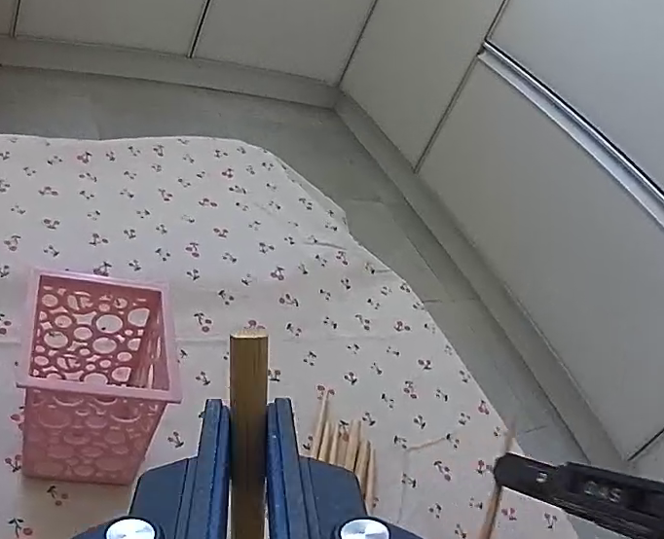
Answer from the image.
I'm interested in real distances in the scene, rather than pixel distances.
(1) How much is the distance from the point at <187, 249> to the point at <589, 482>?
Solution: 0.368 m
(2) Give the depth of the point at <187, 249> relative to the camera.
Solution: 0.497 m
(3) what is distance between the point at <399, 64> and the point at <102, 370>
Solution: 1.136 m
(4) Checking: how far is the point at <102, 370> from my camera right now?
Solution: 0.346 m
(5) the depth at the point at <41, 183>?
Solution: 0.482 m
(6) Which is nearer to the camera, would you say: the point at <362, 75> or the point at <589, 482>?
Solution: the point at <589, 482>
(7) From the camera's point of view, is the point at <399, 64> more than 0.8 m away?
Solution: yes
